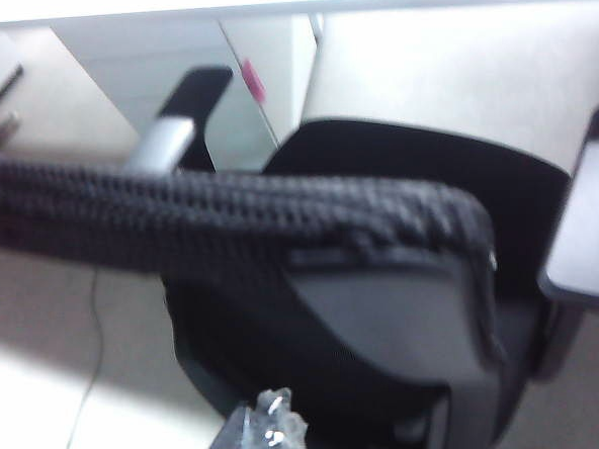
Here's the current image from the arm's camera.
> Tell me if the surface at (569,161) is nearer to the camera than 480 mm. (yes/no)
No
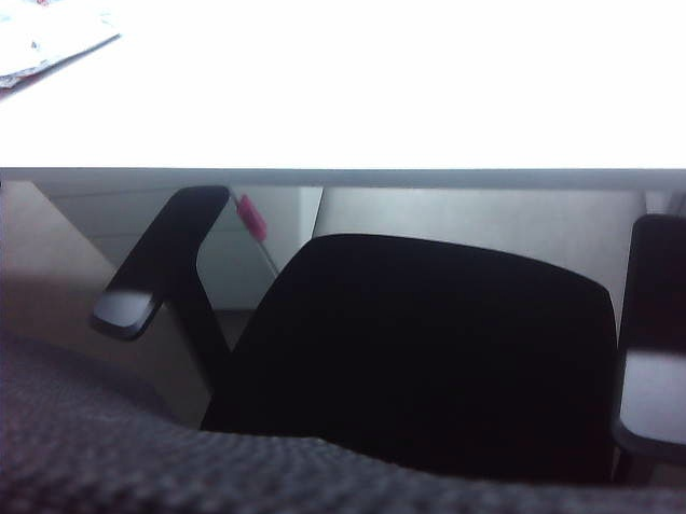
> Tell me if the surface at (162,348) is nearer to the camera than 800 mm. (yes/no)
No
